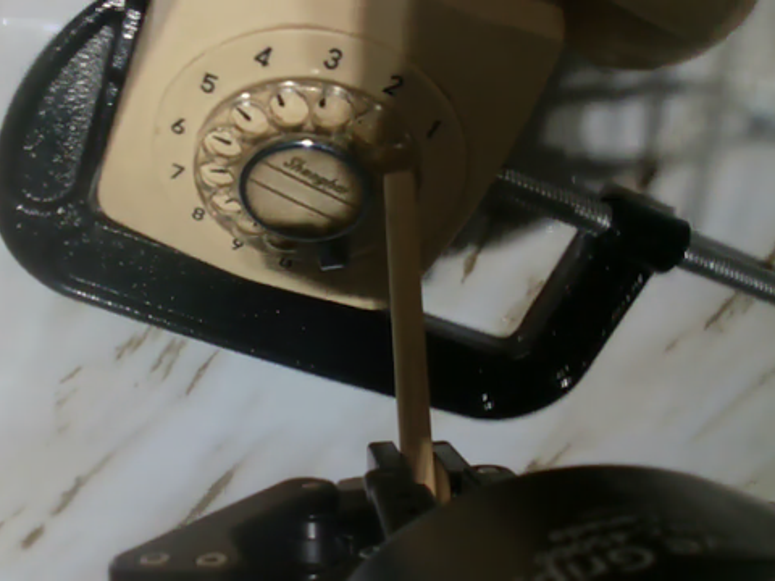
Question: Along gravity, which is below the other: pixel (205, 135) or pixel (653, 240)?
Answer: pixel (653, 240)

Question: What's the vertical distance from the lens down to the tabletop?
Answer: approximately 326 millimeters

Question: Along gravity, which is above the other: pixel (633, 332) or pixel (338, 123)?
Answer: pixel (338, 123)

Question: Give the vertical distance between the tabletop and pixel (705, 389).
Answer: approximately 0 millimeters

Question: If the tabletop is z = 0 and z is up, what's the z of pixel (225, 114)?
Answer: approximately 85 millimeters

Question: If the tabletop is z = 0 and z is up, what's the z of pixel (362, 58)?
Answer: approximately 98 millimeters

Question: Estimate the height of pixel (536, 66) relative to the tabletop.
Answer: approximately 99 millimeters

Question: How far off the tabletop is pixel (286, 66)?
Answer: approximately 93 millimeters

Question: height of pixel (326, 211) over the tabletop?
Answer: approximately 82 millimeters

